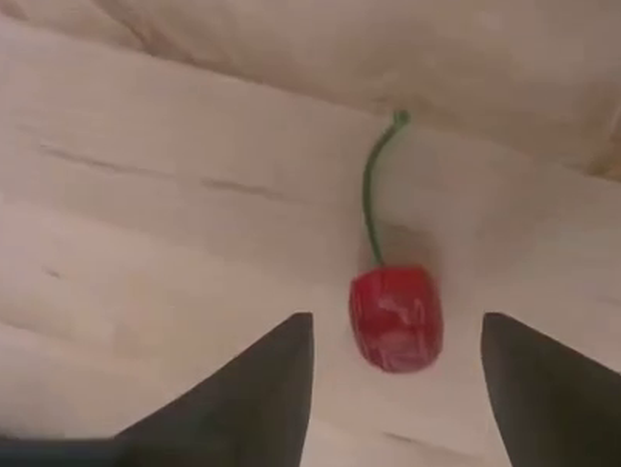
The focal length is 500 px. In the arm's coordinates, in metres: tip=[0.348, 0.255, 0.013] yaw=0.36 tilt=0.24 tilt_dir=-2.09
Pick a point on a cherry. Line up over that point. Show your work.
Cherry: pixel (394, 316)
Where the gripper would land: (408, 311)
Offset right in the picture ≈ -0.003 m
Offset up in the picture ≈ -0.001 m
Picture right, in the arm's axes = (cos(yaw), sin(yaw)) = (cos(0.36), sin(0.36)) = (0.936, 0.352)
Picture up, in the arm's axes = (-sin(yaw), cos(yaw)) = (-0.352, 0.936)
Move = offset right · picture right + offset up · picture up = -0.003 · (0.936, 0.352) + (-0.001) · (-0.352, 0.936) = (-0.002, -0.002) m
Goal = tip + move = (0.348, 0.255) + (-0.002, -0.002) = (0.346, 0.253) m
Distance to move = √((-0.002)² + (-0.002)²) = 0.003 m
Lined up before moving (within 0.02 m)? 0.003 < 0.02, so yes
